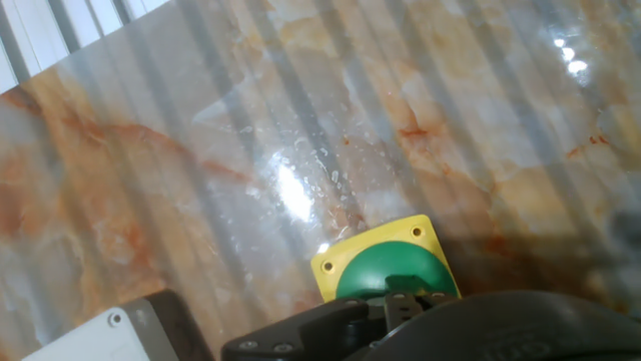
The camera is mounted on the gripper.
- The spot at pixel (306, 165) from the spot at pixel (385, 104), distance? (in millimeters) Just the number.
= 70
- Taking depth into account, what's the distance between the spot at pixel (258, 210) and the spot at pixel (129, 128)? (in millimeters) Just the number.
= 112
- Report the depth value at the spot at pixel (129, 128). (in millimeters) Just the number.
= 331
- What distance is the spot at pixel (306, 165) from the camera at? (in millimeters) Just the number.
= 320
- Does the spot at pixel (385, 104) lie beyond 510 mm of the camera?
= no
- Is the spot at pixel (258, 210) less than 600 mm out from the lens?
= yes
